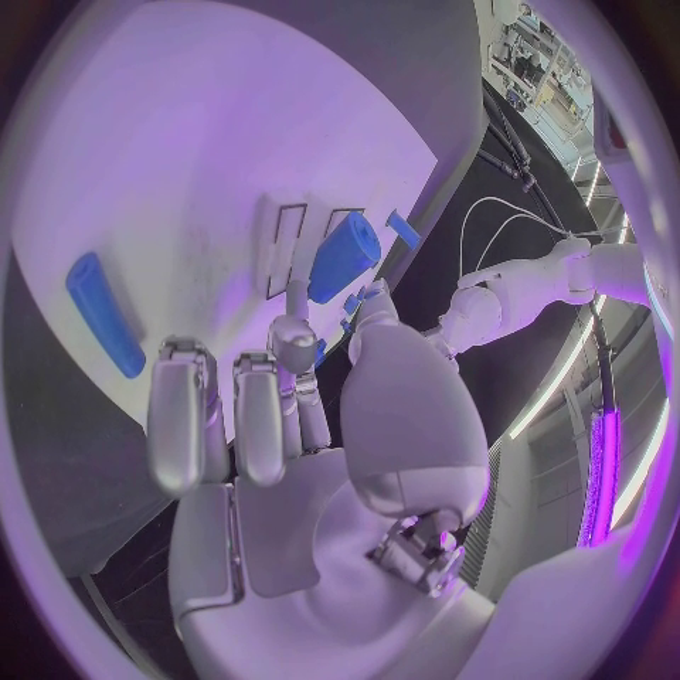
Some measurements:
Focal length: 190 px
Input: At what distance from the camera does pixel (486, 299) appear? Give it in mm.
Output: 254
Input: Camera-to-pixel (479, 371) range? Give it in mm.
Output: 813
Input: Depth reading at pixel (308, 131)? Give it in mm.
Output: 73
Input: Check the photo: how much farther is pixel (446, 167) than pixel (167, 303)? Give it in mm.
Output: 199
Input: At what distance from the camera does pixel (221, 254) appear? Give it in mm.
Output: 85
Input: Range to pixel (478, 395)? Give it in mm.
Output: 844
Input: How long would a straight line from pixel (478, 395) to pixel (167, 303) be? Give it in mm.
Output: 1191
